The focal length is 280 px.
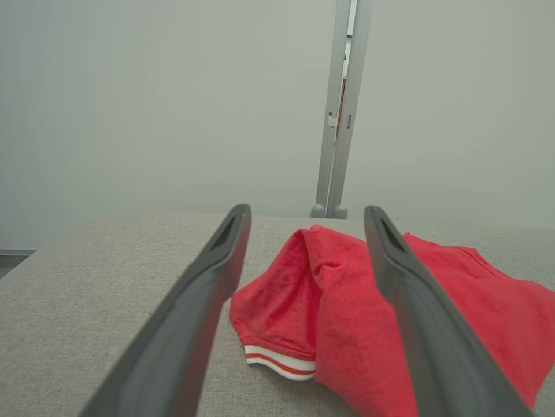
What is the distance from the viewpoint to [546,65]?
25.35 inches

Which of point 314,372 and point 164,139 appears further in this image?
point 164,139

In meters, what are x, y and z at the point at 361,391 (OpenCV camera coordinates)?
(0.054, 0.118, 0.180)

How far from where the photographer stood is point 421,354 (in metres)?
0.060

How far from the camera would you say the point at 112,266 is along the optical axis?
365 millimetres

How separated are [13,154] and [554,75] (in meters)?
1.422

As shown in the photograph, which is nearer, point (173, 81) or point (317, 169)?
point (173, 81)

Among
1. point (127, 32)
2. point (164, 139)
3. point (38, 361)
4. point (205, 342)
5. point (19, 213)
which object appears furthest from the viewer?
point (19, 213)

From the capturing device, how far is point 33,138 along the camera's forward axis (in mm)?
727

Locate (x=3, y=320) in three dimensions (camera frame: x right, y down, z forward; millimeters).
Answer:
(-274, 112, 293)

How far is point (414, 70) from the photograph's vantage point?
26.06 inches

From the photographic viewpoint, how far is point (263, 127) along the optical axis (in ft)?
2.388

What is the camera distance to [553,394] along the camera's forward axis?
22.0cm

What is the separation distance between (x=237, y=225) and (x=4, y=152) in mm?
952

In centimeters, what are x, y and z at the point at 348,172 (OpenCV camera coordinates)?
(20.3, -10.1, 78.7)

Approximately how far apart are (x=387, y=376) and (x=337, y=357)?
0.111 ft

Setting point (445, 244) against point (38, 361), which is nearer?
point (38, 361)

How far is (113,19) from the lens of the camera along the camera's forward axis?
61.4cm

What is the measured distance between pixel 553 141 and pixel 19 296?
1193 millimetres

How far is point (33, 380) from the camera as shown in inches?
9.29

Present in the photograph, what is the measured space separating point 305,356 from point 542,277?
0.373m

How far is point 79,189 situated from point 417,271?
3.024ft

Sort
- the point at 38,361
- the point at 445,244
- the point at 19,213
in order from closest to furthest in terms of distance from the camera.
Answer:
the point at 38,361, the point at 445,244, the point at 19,213
